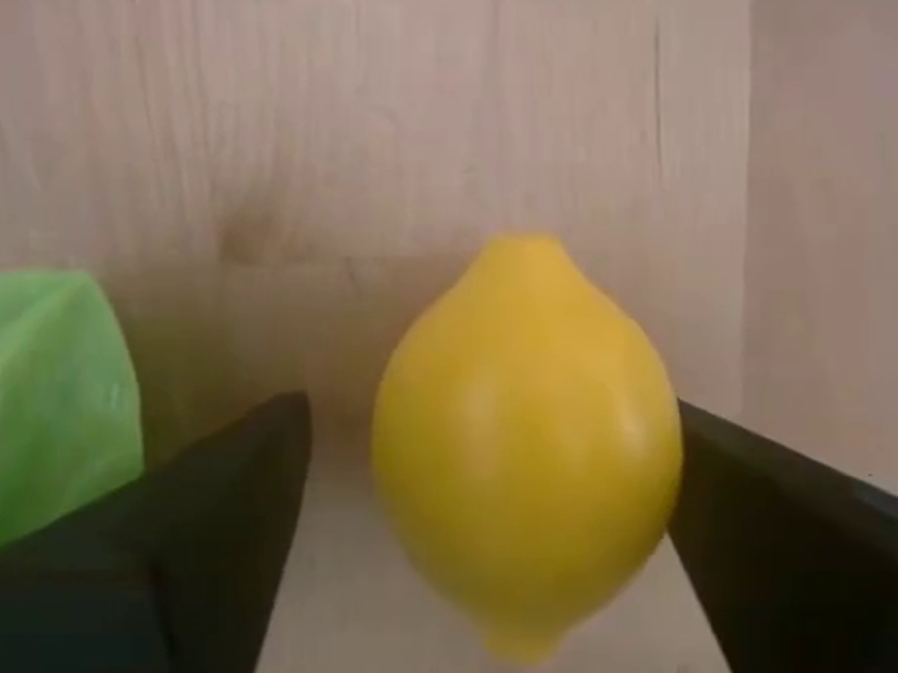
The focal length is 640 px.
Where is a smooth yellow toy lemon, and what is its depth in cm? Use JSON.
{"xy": [530, 426], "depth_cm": 7.5}
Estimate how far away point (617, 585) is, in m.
0.082
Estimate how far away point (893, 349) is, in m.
0.125
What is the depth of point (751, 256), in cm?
11.8
